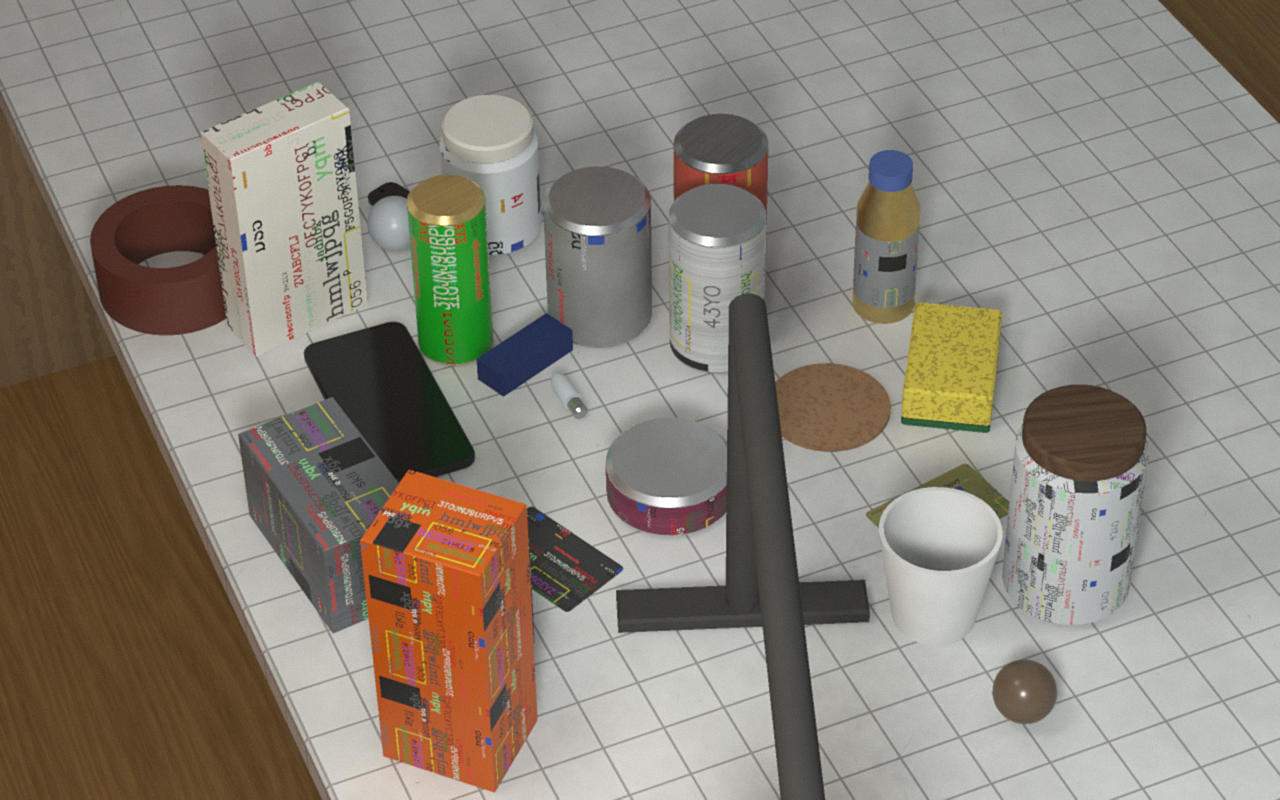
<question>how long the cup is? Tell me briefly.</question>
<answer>close to 10 cm</answer>
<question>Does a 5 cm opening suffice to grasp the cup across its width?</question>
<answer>no</answer>
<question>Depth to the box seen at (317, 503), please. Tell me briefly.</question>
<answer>The camera is 188 cm from the box seen at (317, 503).</answer>
